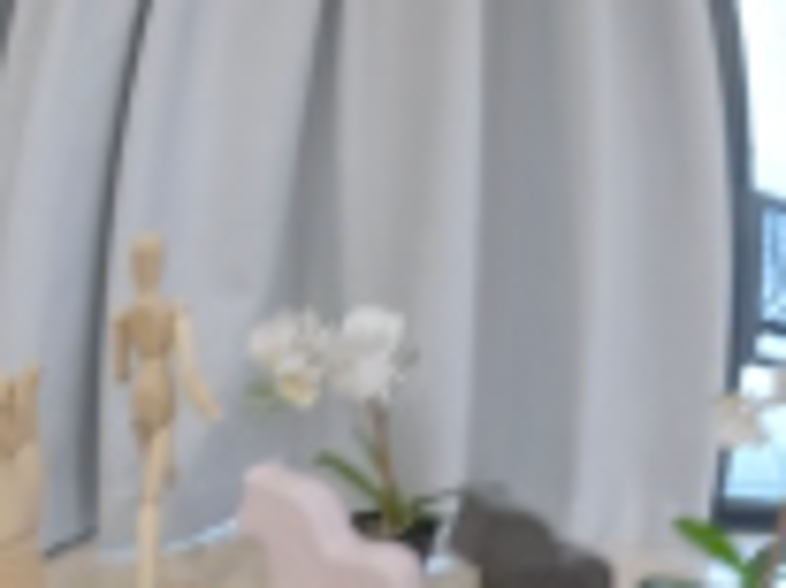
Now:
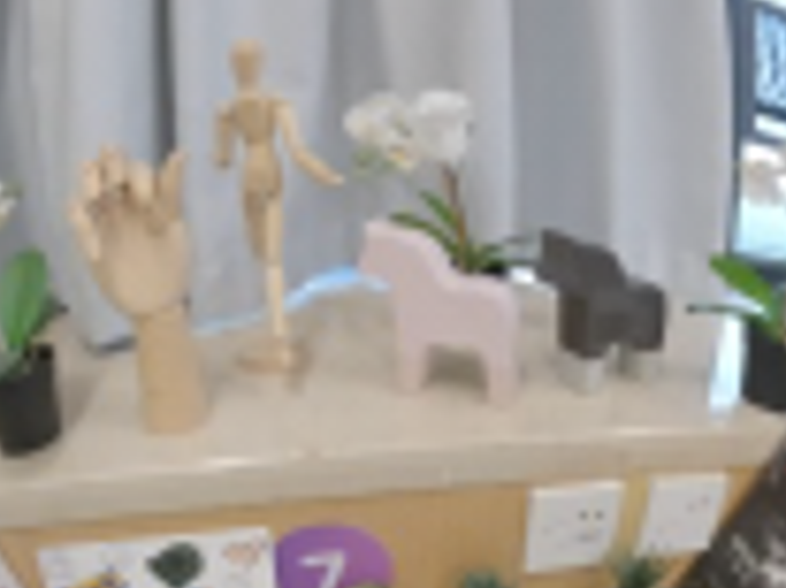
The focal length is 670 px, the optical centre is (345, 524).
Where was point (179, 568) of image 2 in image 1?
out of view
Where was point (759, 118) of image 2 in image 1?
[761, 338]
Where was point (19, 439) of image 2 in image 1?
out of view
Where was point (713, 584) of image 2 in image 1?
out of view
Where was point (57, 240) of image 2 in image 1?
out of view
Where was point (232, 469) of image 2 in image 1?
out of view
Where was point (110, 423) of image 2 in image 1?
out of view
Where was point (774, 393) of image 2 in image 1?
out of view
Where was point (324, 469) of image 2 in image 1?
out of view
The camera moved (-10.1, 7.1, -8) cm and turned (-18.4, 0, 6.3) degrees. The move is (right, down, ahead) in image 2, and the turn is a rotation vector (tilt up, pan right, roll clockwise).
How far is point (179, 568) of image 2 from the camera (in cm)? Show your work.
Match in image 1: out of view, so can't triangulate
Estimated depth ≈ 56.8 cm
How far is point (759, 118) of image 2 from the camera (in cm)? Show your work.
Match in image 1: (761, 338)
Lens distortion: too large to triangulate
Estimated depth ≈ 83.4 cm
